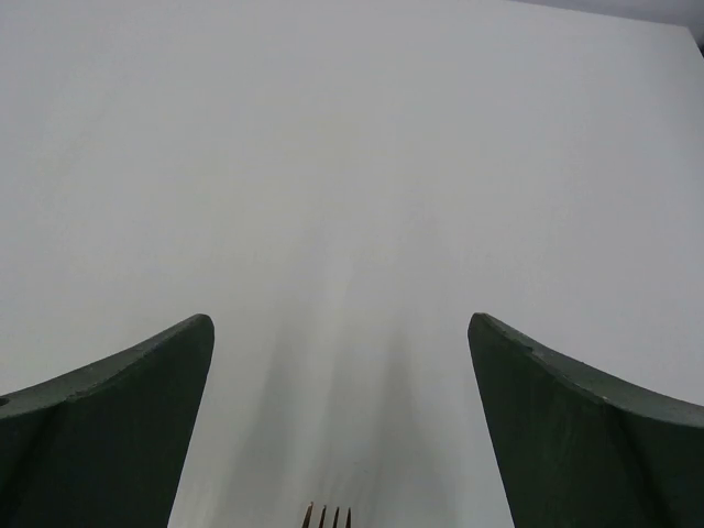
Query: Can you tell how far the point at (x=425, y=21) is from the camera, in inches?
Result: The point at (x=425, y=21) sits about 15.5 inches away.
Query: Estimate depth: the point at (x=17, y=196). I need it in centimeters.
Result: About 25.8 centimeters from the camera.
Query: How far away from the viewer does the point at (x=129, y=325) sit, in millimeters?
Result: 220 millimeters.
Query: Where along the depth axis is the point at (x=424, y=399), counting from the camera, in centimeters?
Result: 21.1 centimeters, roughly.
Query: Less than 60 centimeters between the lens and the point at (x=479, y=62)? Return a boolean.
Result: True
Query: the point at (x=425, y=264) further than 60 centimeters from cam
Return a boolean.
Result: False
